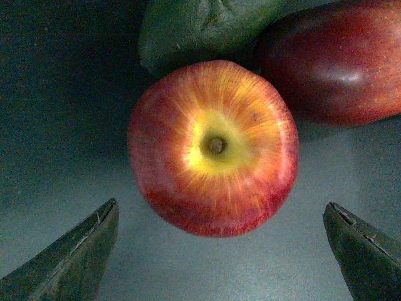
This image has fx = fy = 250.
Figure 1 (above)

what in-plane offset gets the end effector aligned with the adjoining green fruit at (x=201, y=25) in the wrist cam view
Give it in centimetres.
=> 1 centimeter to the left / 6 centimeters up
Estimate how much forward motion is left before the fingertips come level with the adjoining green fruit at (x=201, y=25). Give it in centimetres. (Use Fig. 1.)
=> about 5 centimeters
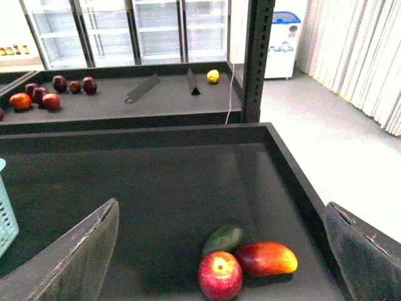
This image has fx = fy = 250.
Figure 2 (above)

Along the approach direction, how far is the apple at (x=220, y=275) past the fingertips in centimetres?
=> about 19 centimeters
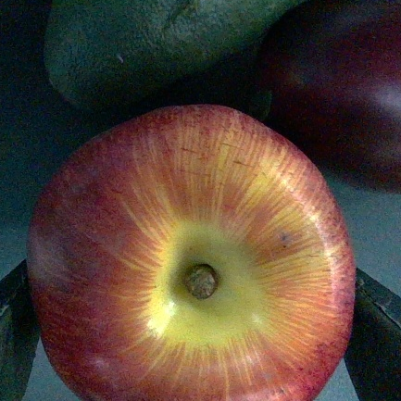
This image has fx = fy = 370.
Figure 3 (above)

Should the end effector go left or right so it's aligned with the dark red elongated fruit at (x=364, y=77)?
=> right
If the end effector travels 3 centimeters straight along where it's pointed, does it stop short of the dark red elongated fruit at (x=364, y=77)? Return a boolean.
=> false
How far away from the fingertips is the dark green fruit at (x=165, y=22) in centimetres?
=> about 6 centimeters
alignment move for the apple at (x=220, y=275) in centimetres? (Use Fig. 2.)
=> 2 centimeters to the right / 32 centimeters down
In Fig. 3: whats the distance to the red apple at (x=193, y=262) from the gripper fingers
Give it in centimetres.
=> about 3 centimeters
